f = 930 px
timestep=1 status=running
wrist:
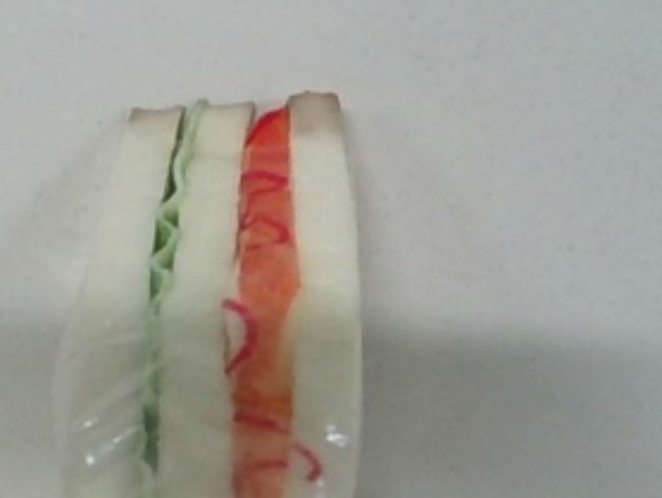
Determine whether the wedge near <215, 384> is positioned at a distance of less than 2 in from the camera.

No.

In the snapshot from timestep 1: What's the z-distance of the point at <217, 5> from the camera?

8.0 in.

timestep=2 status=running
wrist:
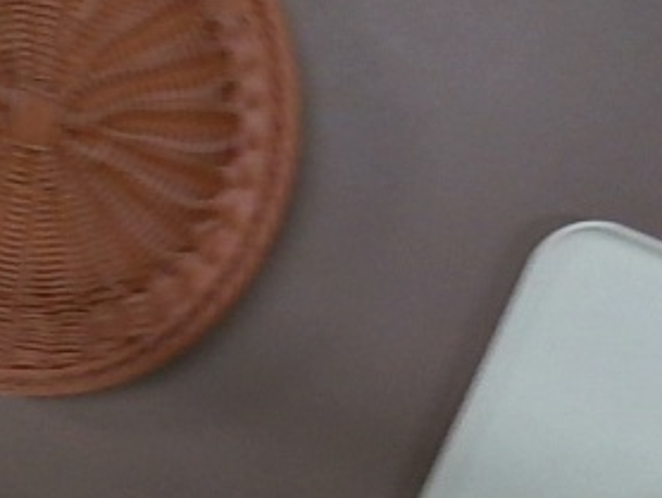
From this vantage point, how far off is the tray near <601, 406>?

20.7 in.

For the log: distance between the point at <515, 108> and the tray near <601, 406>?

6.7 in.

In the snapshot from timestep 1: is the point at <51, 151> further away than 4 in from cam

Yes.

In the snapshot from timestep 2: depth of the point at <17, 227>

20.5 in.

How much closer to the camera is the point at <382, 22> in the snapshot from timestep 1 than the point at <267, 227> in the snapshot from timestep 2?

10.3 in.

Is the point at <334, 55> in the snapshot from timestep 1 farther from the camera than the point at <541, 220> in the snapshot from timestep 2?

No.

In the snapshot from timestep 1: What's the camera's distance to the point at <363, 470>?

8.6 in.

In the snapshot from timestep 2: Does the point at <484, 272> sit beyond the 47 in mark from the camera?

No.

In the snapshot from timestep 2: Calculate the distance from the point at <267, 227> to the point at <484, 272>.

5.2 in.

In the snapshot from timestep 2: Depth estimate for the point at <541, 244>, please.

20.3 in.

